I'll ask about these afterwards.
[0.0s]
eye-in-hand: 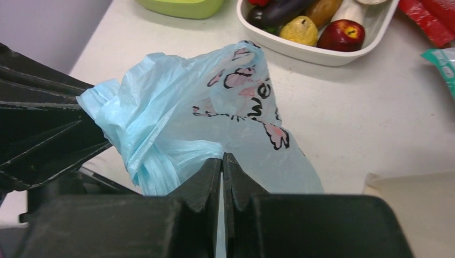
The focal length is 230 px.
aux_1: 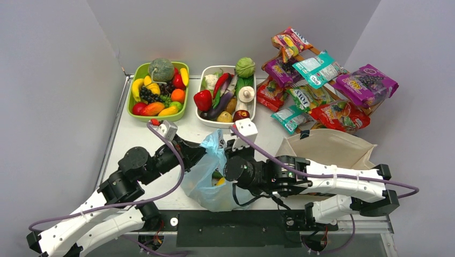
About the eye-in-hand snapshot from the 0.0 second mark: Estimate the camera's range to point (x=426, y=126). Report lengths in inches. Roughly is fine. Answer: 16
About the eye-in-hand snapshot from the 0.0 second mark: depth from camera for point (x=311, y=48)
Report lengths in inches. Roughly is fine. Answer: 16
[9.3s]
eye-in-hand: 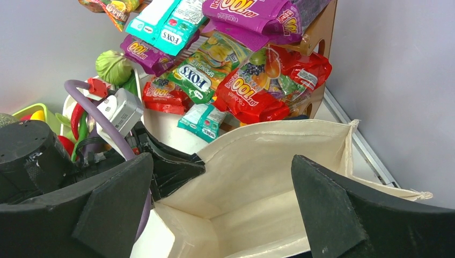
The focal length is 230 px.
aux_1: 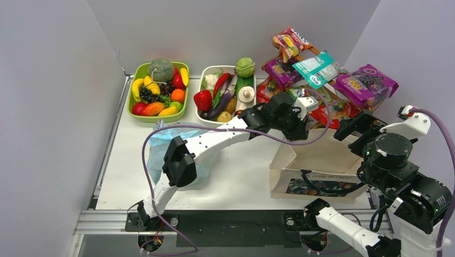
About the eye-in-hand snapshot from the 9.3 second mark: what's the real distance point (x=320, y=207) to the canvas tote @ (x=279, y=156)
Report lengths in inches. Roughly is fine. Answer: 12
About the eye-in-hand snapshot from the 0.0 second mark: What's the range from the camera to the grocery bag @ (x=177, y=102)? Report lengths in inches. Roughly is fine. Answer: 5
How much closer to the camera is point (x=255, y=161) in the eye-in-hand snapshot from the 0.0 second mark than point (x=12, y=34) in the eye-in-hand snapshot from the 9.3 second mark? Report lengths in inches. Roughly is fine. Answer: 17
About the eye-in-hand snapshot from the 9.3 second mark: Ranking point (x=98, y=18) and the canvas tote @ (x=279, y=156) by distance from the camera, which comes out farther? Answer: point (x=98, y=18)
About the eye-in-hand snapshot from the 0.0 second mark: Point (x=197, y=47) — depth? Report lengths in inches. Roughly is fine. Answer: 21
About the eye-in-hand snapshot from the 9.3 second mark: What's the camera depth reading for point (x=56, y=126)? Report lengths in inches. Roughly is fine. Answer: 30
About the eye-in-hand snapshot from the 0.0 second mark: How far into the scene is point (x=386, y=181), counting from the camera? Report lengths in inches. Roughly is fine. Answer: 14
